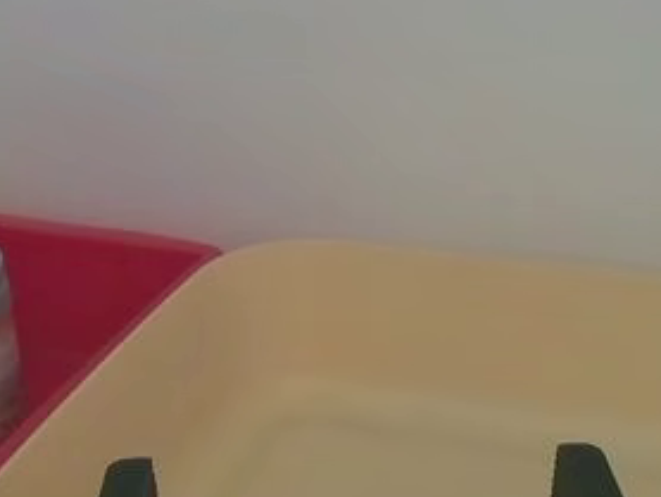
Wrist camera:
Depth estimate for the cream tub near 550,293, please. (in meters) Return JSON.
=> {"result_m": 0.398}
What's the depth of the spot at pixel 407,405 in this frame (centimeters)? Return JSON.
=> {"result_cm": 42.7}
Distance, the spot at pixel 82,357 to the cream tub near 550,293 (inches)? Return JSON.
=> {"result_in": 9.1}
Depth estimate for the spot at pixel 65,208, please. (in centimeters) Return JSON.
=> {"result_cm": 50.6}
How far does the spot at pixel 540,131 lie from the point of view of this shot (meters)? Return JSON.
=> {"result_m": 0.418}
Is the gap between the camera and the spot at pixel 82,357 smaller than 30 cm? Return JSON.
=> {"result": false}
